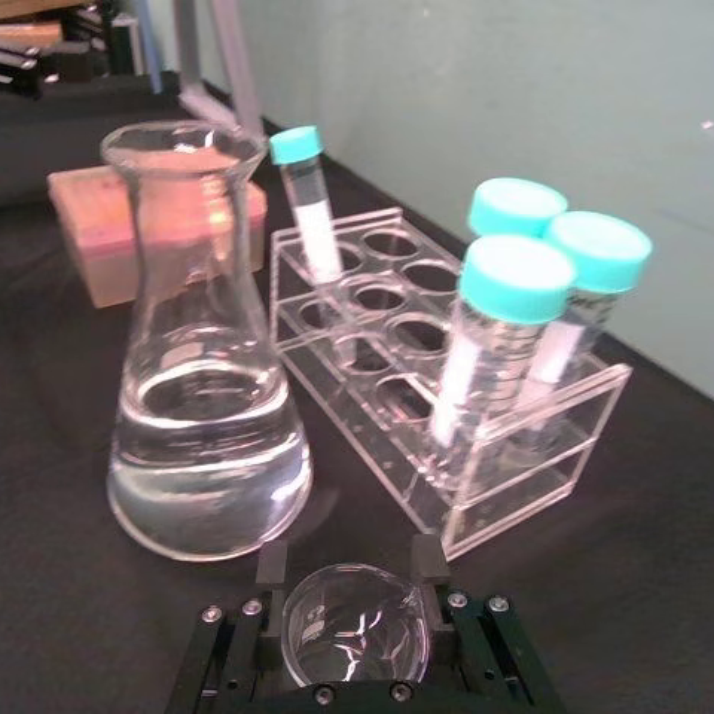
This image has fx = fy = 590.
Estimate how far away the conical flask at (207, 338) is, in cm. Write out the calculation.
Actual size ≈ 15.7 cm
Endpoints: (204, 122), (211, 561)
Apparent size = √((211 − 204)² + (561 − 122)²) = 439 px
Distance = focal length × actual size / apparent size = 590 × 15.7 / 439 = 21.1 cm
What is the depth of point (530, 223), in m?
0.207
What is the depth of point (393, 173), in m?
0.900
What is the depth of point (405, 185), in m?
0.886
